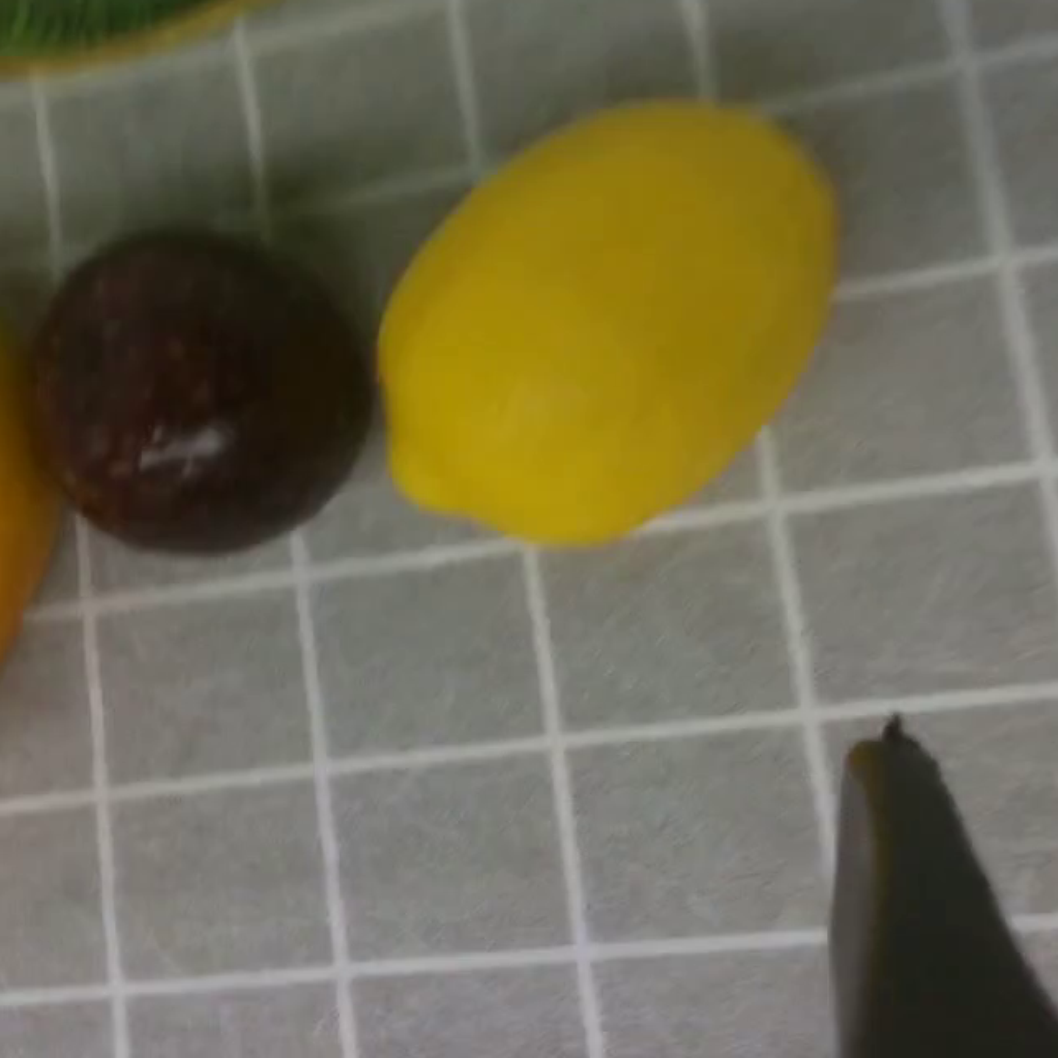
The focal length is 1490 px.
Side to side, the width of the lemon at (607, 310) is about 6.2 centimetres.
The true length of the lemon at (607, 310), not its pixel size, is 8.7 centimetres.
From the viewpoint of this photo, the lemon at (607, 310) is 23.7 centimetres away.
